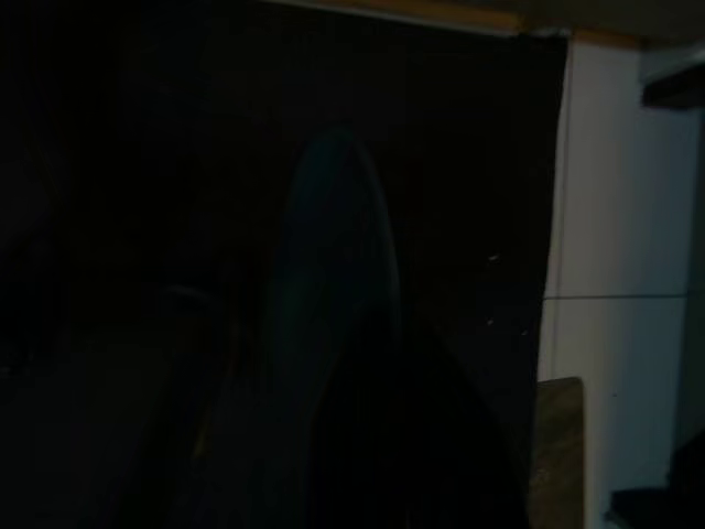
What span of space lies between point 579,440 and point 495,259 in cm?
37.1

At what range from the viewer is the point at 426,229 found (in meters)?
0.662

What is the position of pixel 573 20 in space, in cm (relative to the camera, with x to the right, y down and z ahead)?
(31.0, -33.3, 62.0)

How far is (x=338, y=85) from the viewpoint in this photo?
2.013ft

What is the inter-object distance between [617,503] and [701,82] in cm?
72.1

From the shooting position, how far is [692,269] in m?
0.786

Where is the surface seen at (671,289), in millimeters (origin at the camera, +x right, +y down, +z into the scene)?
(569, 55, 789)

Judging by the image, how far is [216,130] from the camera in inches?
23.46

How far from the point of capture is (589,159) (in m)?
0.718

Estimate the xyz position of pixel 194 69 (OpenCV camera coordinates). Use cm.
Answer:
(-20.7, -24.7, 58.3)

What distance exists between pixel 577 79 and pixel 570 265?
293 millimetres

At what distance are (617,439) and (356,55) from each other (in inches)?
30.95

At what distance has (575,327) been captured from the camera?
74.9cm

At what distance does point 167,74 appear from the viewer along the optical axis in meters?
0.574

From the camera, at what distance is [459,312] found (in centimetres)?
69.0

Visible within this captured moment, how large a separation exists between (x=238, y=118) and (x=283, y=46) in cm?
11.4

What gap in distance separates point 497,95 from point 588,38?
0.185 metres

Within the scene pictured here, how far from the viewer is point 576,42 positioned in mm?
684
